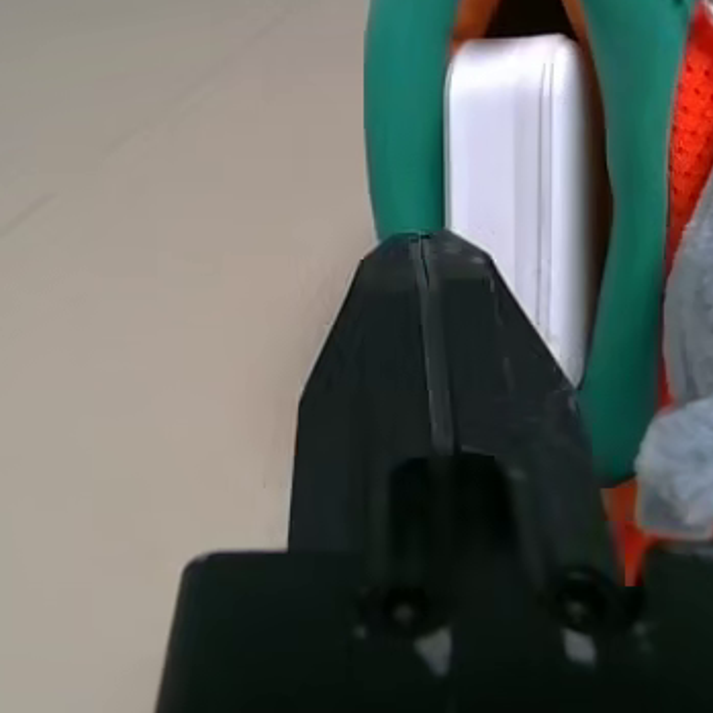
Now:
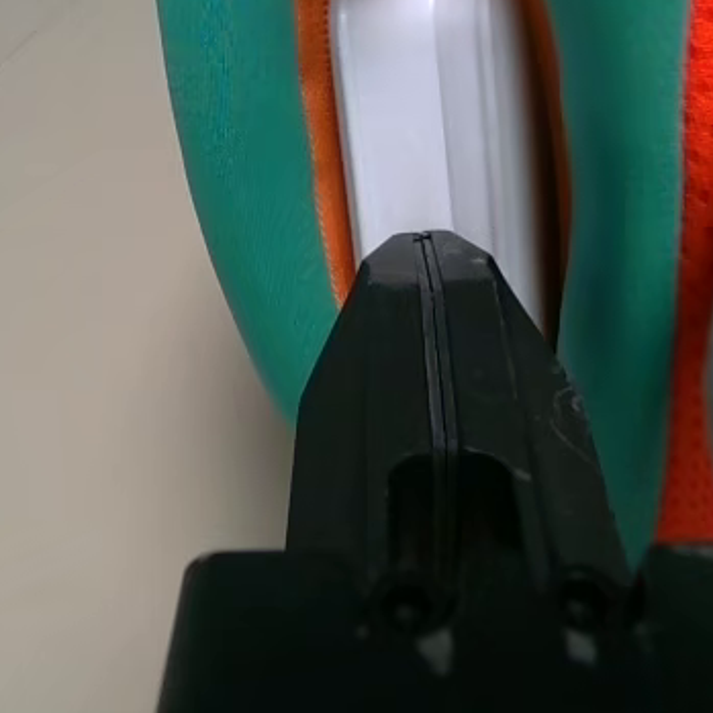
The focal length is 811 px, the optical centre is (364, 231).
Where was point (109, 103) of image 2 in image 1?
[271, 126]
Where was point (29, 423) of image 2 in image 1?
[190, 365]
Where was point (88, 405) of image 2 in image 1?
[236, 358]
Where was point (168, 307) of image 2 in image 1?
[304, 293]
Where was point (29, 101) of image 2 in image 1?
[207, 118]
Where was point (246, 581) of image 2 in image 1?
on the gripper
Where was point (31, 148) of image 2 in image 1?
[206, 156]
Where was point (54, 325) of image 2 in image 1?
[214, 295]
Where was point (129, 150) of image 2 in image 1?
[284, 166]
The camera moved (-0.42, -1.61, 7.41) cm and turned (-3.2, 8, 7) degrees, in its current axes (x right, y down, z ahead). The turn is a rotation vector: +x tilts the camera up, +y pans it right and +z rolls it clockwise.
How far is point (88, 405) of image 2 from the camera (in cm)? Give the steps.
Match in image 1: (236, 358)
Lens distortion: small
With the camera's turn undone = (236, 358) rotated by (3.2, -8, -7) degrees = (133, 337)
Disparity in y = 337 - 405 = -68 px
Pixels from centre = 337 - 231 = 106 px
Depth = (focal length * move down - pixels from centre * move ahead) / disparity = (811 * (-1.61) - 106 * 7.41) / (-68) = (-1305.71 - 785.46) / (-68) = -2091.17 / (-68) = 30.8 cm
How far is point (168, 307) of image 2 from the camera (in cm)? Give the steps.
Match in image 1: (304, 293)
Lens distortion: small
With the camera's turn undone = (304, 293) rotated by (3.2, -8, -7) degrees = (194, 262)
Disparity in y = 262 - 307 = -45 px
Pixels from centre = 262 - 231 = 31 px
Depth = (focal length * move down - pixels from centre * move ahead) / disparity = (811 * (-1.61) - 31 * 7.41) / (-45) = (-1305.71 - 229.71) / (-45) = -1535.42 / (-45) = 34.1 cm
